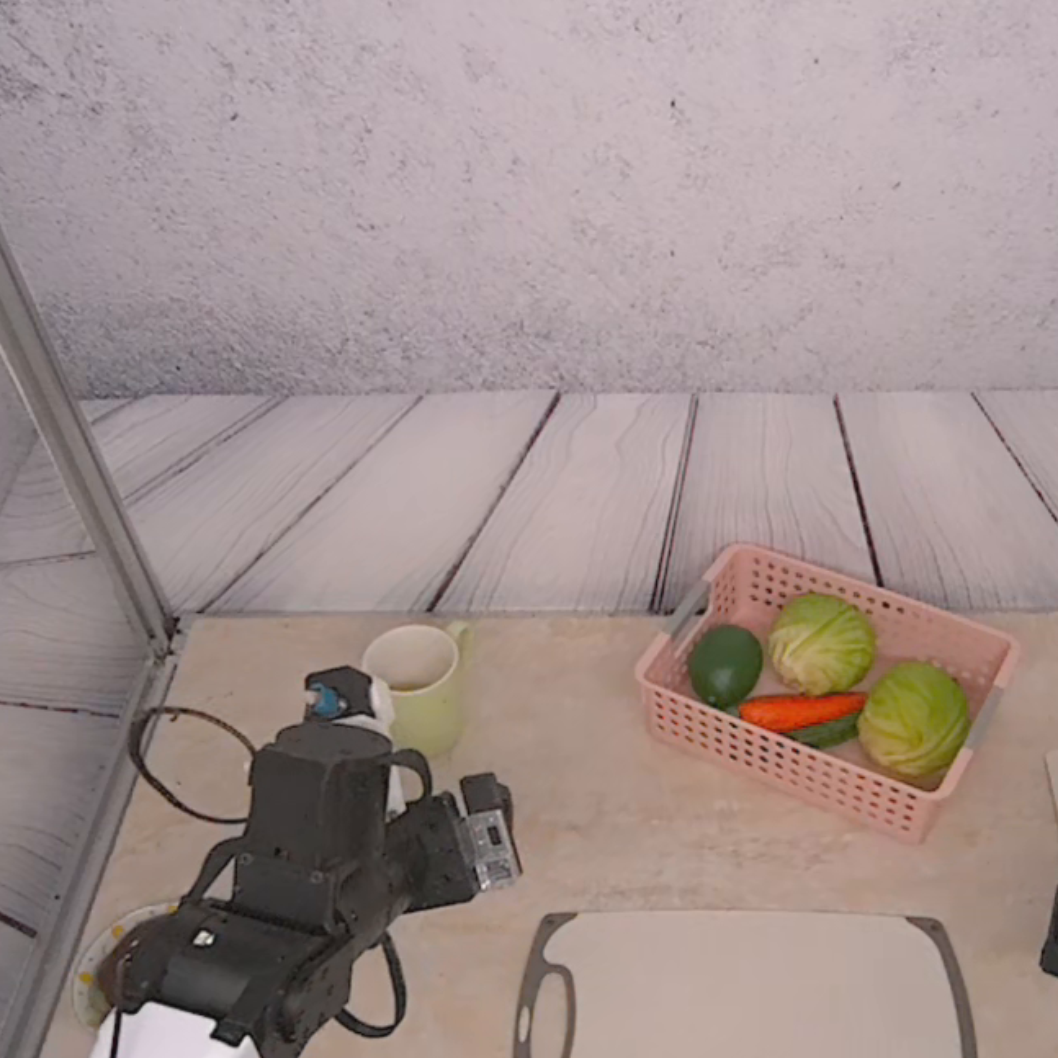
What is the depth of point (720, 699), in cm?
113.2
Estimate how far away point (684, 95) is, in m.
0.897
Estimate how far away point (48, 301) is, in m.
1.007
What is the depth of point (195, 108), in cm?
89.7
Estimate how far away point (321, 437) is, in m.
1.116
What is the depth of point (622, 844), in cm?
107.3
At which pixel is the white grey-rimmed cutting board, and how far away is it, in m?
(836, 1035), 0.947 m
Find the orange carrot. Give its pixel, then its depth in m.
(774, 715), 1.128 m
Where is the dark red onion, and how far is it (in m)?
(113, 968), 0.919 m
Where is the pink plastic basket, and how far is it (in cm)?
(739, 587), 121.6 cm
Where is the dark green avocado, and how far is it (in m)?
(723, 667), 1.149 m
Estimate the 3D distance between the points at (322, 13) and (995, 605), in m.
0.801
